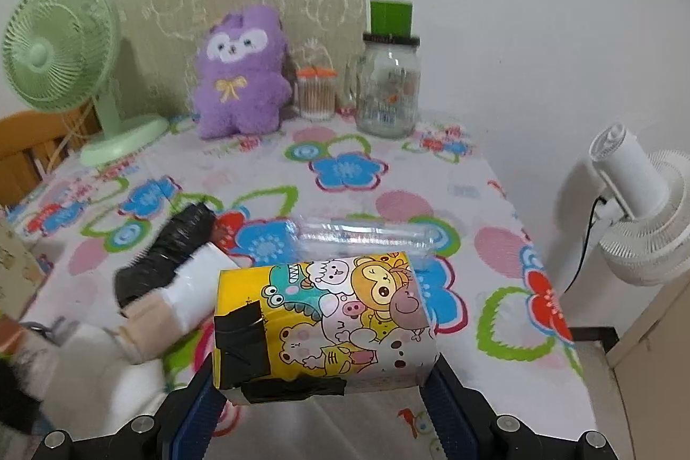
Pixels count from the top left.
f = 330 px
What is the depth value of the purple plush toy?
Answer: Approximately 37.5 cm
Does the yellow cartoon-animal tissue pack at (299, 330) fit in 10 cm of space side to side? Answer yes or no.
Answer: Yes
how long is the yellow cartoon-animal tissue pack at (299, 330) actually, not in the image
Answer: Approximately 7.2 cm
